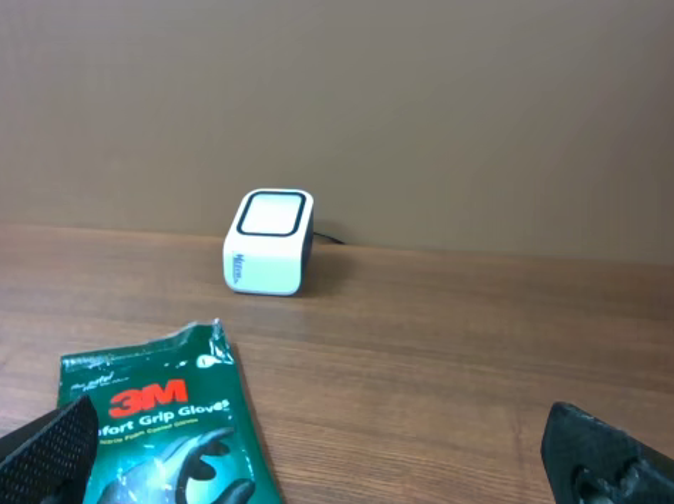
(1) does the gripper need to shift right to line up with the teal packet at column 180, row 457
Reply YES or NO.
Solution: NO
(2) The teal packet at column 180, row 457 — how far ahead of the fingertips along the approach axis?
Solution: 14.1 cm
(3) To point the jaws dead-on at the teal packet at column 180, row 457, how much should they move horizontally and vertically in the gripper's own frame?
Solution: left 9.1 cm; down 16.9 cm
